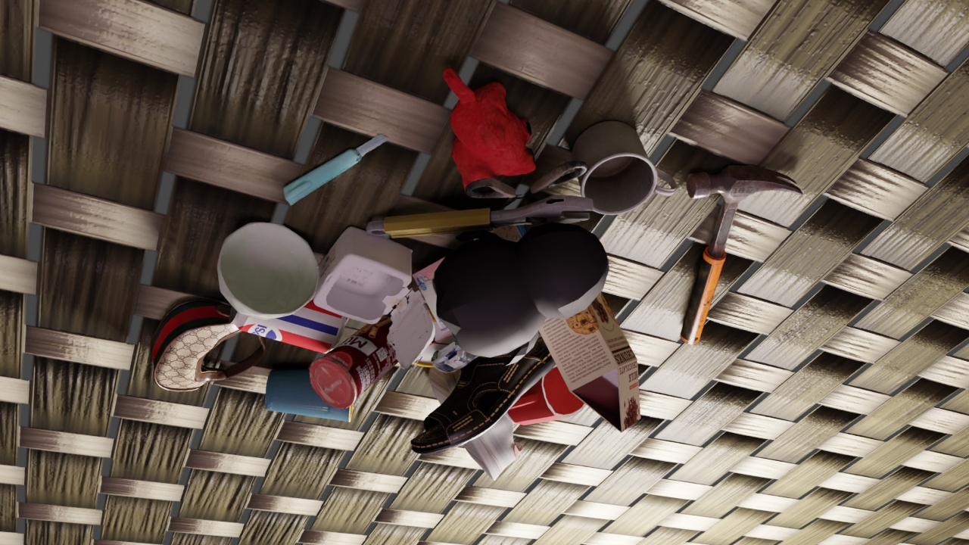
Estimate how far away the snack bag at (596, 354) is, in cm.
88.4
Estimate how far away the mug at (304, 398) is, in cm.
101.4
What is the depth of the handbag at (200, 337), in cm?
93.5
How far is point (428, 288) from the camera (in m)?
0.852
